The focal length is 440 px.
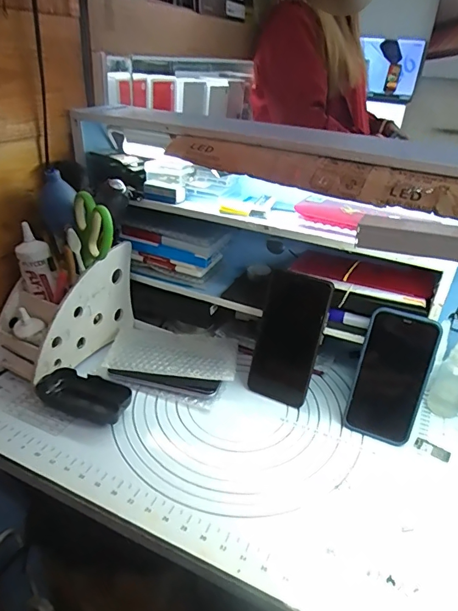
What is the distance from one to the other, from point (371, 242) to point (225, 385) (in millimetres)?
289

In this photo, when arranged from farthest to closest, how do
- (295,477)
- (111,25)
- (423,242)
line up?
1. (111,25)
2. (295,477)
3. (423,242)

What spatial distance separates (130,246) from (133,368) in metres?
0.168

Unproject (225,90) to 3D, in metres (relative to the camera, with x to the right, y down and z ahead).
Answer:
(-0.006, -0.458, 0.932)

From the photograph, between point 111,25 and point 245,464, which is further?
point 111,25

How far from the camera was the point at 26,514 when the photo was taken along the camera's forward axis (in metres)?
0.620

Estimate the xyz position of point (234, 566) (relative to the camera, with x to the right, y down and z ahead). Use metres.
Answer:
(0.005, 0.227, 0.380)

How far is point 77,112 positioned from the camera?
54.7 cm

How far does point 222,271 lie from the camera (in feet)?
2.131

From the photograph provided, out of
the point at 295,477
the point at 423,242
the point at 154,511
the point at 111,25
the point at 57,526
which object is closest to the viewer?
the point at 423,242

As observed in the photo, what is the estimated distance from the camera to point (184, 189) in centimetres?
56.3

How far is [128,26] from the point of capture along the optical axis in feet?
2.026

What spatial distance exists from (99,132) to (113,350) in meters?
0.285

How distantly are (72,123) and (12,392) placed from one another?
0.340 metres

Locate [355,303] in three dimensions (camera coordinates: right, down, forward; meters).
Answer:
(0.152, -0.002, 0.525)

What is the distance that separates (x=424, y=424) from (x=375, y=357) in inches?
10.66

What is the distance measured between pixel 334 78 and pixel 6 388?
33.86 inches

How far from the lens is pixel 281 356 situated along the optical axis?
1.795 feet

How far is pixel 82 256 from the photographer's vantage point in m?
0.527

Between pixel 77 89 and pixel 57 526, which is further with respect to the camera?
pixel 57 526

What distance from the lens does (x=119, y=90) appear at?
0.677 m

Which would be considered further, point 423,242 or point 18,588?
point 18,588

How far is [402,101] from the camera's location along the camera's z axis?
2.533 meters
